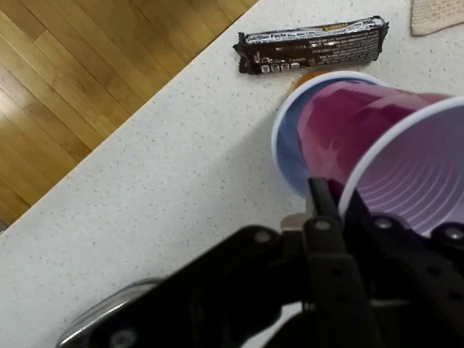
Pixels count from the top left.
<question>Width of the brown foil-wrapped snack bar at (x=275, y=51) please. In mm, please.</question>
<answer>32 mm</answer>
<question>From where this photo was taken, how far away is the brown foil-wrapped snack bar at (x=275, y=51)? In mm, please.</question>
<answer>360 mm</answer>
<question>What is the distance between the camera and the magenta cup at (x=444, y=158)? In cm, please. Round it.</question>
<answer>21 cm</answer>
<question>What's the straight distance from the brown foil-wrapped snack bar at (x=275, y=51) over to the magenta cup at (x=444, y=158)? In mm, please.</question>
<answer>188 mm</answer>
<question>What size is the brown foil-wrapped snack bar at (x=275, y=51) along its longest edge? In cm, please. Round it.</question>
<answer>12 cm</answer>
